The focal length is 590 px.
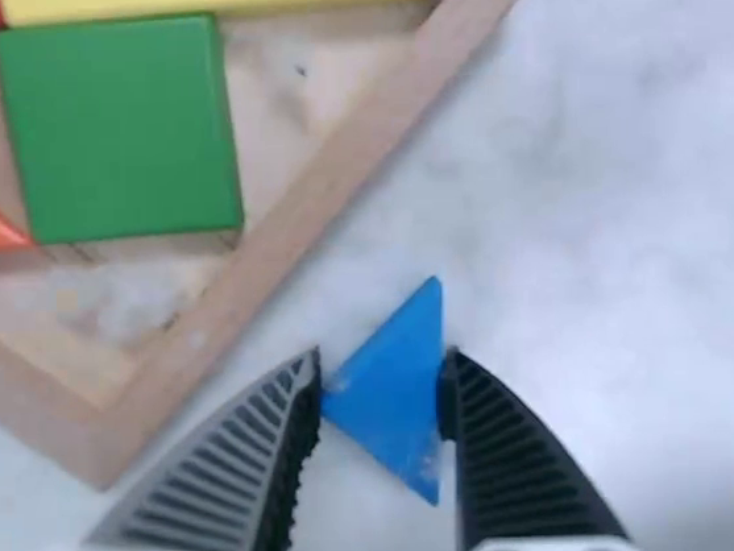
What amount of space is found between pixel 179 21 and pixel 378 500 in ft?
0.323

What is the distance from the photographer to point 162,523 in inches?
3.20

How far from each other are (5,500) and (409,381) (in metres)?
0.090

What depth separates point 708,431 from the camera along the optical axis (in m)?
0.121

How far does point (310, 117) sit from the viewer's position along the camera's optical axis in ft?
0.342

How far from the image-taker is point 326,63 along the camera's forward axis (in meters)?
0.102

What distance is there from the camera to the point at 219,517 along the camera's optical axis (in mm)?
83

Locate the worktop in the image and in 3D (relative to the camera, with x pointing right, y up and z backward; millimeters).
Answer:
(637, 146), at (49, 23, -108)

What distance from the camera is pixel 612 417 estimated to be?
12.1 cm

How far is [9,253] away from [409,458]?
82mm

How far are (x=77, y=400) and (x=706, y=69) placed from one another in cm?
13.1

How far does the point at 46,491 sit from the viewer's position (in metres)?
0.126

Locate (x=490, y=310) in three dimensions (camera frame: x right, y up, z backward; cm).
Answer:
(2.4, -0.7, -11.5)

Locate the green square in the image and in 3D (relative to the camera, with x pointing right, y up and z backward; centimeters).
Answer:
(116,127), at (-4.2, 2.5, -10.0)

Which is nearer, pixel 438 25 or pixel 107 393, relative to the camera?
pixel 438 25

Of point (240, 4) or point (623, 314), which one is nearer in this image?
point (240, 4)

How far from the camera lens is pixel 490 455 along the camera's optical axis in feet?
0.303

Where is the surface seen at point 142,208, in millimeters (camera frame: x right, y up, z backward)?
(-39, 12, -103)

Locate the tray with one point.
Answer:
(348, 173)
